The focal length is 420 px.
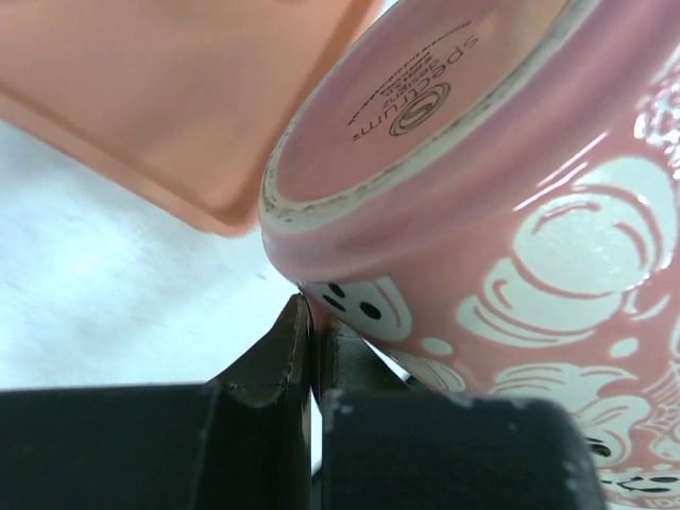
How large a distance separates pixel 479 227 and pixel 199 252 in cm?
24.4

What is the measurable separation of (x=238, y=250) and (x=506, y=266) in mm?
251

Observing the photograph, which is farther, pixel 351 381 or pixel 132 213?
pixel 132 213

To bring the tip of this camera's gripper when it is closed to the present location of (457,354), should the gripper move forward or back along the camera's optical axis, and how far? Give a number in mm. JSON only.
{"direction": "back", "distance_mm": 71}

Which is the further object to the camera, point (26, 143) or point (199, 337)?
point (199, 337)

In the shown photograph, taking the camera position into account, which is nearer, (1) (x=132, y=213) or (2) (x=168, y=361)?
(1) (x=132, y=213)

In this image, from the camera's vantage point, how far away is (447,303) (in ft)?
0.231

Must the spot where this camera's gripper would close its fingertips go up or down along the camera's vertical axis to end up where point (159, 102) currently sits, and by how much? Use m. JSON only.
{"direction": "up", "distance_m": 0.102}

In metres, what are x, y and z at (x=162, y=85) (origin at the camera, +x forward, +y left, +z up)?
(0.222, 0.094, 0.093)

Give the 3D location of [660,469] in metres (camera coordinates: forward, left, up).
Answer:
(0.089, -0.070, -0.045)

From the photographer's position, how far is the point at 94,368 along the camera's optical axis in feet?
0.841

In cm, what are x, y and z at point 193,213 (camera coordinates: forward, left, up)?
(23.2, 8.0, 2.6)

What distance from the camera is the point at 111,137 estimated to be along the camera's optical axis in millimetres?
214

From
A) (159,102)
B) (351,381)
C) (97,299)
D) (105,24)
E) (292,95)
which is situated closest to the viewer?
(351,381)

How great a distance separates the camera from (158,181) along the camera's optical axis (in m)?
0.235

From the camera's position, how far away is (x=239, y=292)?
1.002ft

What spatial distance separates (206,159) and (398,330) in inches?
8.00

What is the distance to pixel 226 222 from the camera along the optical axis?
0.249 metres

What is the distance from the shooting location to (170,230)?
260mm

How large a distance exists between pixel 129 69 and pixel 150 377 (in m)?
0.192

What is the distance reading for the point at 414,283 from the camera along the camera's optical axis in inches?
2.72

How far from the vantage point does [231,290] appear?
0.300 meters

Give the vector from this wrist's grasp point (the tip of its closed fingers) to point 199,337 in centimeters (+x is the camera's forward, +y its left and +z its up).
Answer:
(14.6, 9.3, -3.8)

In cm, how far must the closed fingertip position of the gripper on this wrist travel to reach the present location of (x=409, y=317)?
7.6

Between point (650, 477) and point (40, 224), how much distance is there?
0.266 m

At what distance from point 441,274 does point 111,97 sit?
211 mm

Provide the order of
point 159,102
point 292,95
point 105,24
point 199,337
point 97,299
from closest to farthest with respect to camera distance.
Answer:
point 105,24, point 159,102, point 97,299, point 292,95, point 199,337
